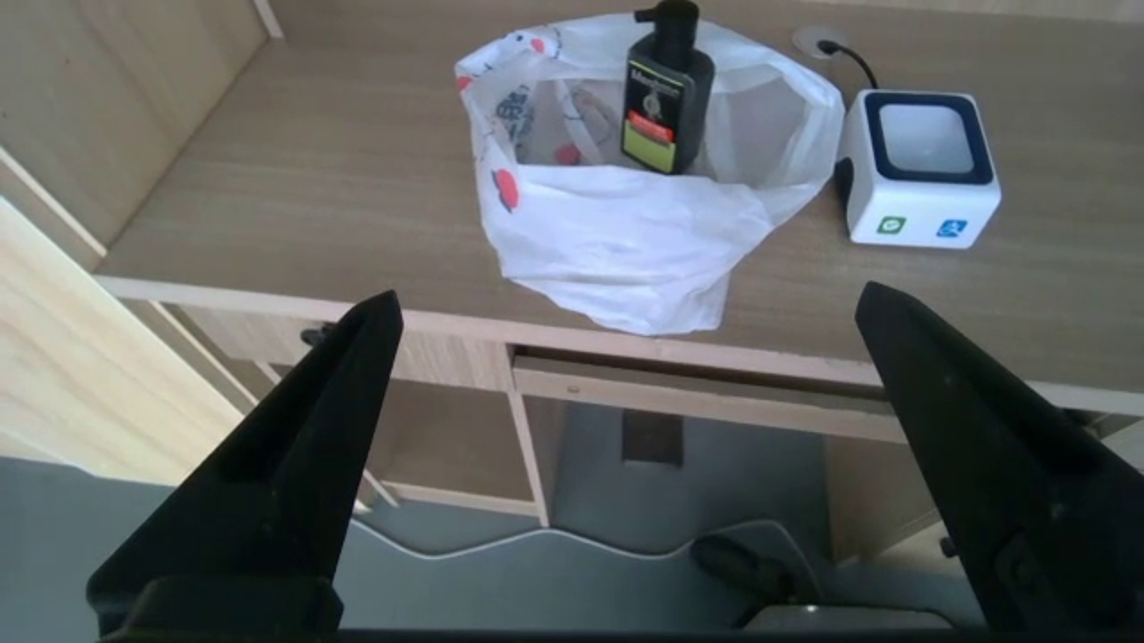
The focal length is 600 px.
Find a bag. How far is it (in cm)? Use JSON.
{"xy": [621, 238], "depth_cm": 36.2}
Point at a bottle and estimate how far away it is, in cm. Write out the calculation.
Position in the image: (669, 65)
Opposite edges: (627, 80), (708, 90)
Size in the image = √((708 - 627)² + (90 - 80)²) = 82 px
Physical size ≈ 6.2 cm
Depth = focal length · physical size / size in the image = 600 · 6.2 / 82 = 45.4 cm
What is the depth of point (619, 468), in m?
1.070
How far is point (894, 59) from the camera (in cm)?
58.5
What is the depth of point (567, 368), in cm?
50.3
